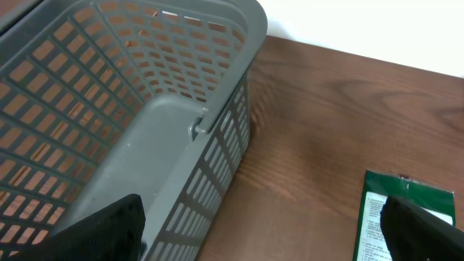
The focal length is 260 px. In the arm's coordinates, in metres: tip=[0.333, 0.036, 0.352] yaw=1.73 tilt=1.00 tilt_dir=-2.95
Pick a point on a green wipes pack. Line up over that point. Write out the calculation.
Green wipes pack: pixel (383, 185)
Going straight down, the gripper lands at: (273, 258)
Gap right in the image ≈ 0.188 m
Gap up in the image ≈ 0.109 m
Image right, in the arm's axes = (cos(yaw), sin(yaw)) = (cos(1.73), sin(1.73)) = (-0.159, 0.987)
Image up, in the arm's axes = (-sin(yaw), cos(yaw)) = (-0.987, -0.159)
Move = gap right × image right + gap up × image up = 0.188 × (-0.159, 0.987) + 0.109 × (-0.987, -0.159) = (-0.137, 0.168) m
New position = tip + move = (0.333, 0.036) + (-0.137, 0.168) = (0.196, 0.204) m
Distance to move = √((-0.137)² + 0.168²) = 0.217 m
Lined up already (within 0.02 m)? 0.217 ≥ 0.02, so no
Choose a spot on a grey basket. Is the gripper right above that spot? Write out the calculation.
Grey basket: pixel (131, 45)
Going straight down, the gripper lands at: (273, 258)
Gap right in the image ≈ -0.231 m
Gap up in the image ≈ 0.309 m
Image right, in the arm's axes = (cos(yaw), sin(yaw)) = (cos(1.73), sin(1.73)) = (-0.159, 0.987)
Image up, in the arm's axes = (-sin(yaw), cos(yaw)) = (-0.987, -0.159)
Move = gap right × image right + gap up × image up = -0.231 × (-0.159, 0.987) + 0.309 × (-0.987, -0.159) = (-0.268, -0.277) m
New position = tip + move = (0.333, 0.036) + (-0.268, -0.277) = (0.065, -0.241) m
Distance to move = √((-0.268)² + (-0.277)²) = 0.385 m
Lined up (within 0.02 m)? 0.385 ≥ 0.02, so no
